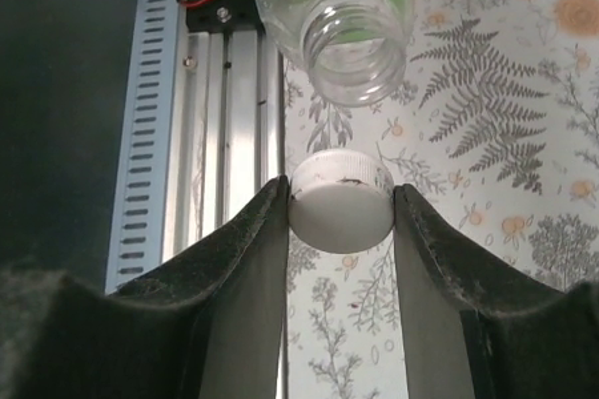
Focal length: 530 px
the white cap at (341, 201) aperture needed (cm) = 2.6
